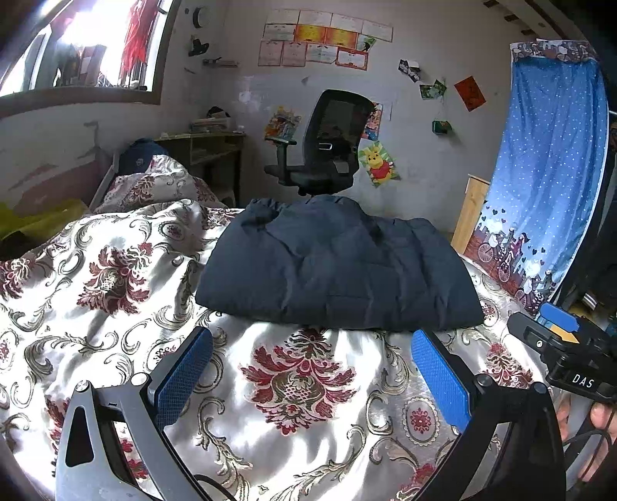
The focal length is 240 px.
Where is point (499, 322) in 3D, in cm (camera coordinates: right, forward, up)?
(39.6, 36.0, -13.2)

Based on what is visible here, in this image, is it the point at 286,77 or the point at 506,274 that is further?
the point at 286,77

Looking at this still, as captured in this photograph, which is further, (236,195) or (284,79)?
(236,195)

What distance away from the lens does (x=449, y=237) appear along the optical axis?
2148mm

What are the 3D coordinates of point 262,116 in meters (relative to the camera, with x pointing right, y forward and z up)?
(-0.397, 1.731, 1.231)

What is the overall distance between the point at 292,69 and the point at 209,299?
2.061 metres

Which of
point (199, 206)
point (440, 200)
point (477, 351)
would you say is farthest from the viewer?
point (440, 200)

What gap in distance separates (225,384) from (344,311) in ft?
0.644

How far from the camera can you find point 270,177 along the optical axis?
2.014 meters

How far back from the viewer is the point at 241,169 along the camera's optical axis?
196.3 centimetres

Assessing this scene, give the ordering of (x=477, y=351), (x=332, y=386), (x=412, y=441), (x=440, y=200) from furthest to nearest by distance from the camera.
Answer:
(x=440, y=200) > (x=477, y=351) > (x=332, y=386) > (x=412, y=441)

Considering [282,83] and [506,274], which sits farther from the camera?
[282,83]

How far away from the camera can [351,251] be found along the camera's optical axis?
376mm

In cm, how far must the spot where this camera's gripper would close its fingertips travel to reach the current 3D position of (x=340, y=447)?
19.1

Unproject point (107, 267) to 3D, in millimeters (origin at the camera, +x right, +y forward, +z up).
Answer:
(-365, 312, -15)

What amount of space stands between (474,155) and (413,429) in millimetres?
2614

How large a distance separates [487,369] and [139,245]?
695mm

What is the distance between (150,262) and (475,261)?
136.6 cm

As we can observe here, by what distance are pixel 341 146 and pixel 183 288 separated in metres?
1.152

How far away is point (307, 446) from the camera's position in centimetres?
19.9

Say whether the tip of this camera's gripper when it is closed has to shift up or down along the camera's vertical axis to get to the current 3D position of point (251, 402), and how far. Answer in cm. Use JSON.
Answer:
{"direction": "down", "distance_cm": 13.9}

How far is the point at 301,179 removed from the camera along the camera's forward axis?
1223 millimetres

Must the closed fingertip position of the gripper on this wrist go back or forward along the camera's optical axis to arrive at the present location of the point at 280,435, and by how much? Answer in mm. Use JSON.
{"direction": "forward", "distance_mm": 76}

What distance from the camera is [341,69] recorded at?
1.527m

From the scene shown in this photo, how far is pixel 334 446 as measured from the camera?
0.201 meters

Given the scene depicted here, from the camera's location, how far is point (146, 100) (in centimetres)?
82.5

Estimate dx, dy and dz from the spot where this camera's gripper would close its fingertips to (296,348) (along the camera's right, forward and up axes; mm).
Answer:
(-19, 208, -99)
